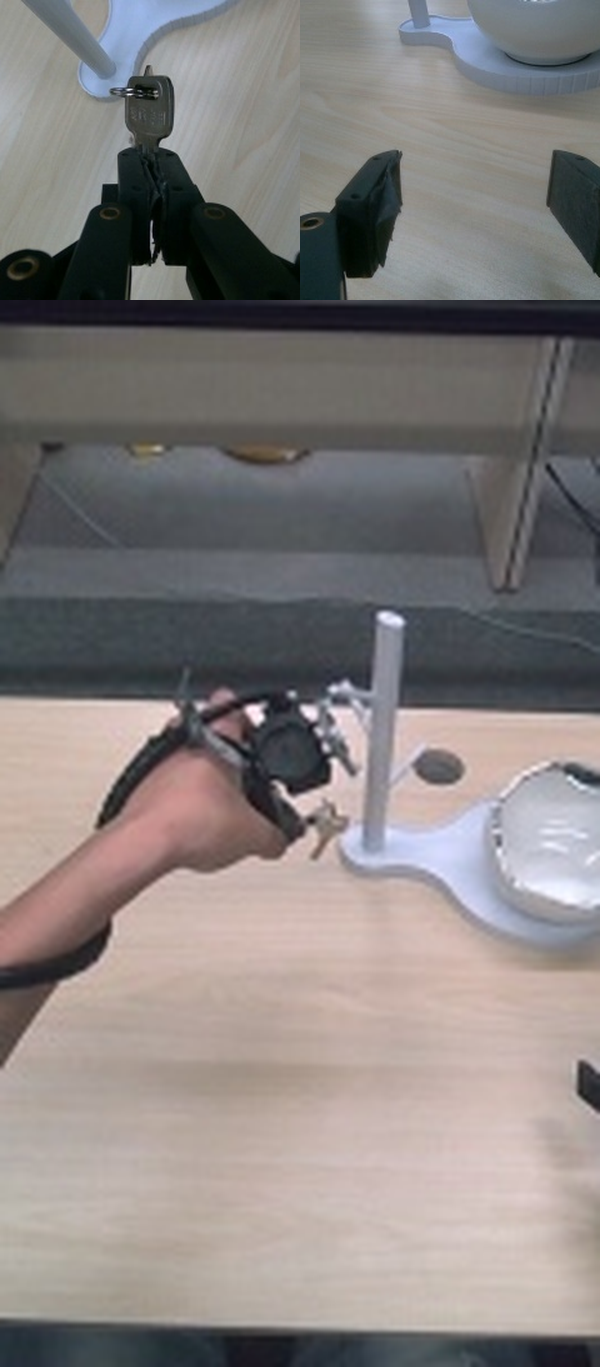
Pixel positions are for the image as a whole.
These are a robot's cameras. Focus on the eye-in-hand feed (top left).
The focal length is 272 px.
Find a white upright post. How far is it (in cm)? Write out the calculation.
Position in the image: (71, 34)
Edges: (63, 41), (81, 23)
Apparent span = √((81 - 63)² + (41 - 23)²) = 25 px
Physical span ≈ 1.9 cm
Depth = focal length · physical span / apparent span = 272 · 1.9 / 25 = 20.7 cm
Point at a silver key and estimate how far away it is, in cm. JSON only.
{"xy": [148, 114], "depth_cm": 11.5}
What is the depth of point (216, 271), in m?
0.06
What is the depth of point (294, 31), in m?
0.24
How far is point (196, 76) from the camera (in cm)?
26.0
